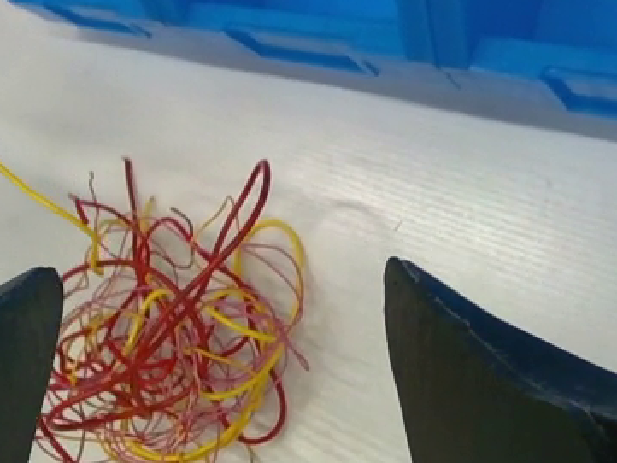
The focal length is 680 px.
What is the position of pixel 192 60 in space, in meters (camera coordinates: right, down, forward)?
(-0.071, -0.104, 0.401)

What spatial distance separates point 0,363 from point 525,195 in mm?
234

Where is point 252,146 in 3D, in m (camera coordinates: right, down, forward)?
(-0.031, -0.047, 0.367)

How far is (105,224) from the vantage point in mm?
413

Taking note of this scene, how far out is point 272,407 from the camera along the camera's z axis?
0.334 m

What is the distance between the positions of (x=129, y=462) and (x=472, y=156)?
240 millimetres

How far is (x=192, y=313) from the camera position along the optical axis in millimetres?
333

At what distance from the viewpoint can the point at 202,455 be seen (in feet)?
1.056

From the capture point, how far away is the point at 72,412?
38.4cm

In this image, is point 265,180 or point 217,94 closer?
point 265,180

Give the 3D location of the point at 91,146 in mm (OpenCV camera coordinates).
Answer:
(-143, -56, 432)

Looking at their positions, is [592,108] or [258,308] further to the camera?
[258,308]

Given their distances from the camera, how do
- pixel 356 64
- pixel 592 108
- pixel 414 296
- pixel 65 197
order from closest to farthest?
pixel 414 296, pixel 592 108, pixel 356 64, pixel 65 197

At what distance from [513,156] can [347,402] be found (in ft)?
0.433

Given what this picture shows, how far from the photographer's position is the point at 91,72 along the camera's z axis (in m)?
0.446

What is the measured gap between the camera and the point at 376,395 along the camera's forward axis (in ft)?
1.016

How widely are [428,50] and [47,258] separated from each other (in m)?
0.296

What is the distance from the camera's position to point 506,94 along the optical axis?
0.277m

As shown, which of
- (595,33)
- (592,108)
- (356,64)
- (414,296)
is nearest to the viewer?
(414,296)

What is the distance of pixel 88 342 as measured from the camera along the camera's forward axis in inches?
14.97

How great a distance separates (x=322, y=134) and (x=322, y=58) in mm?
42

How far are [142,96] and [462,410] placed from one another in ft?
1.175

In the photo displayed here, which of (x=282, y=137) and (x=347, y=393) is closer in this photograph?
(x=347, y=393)
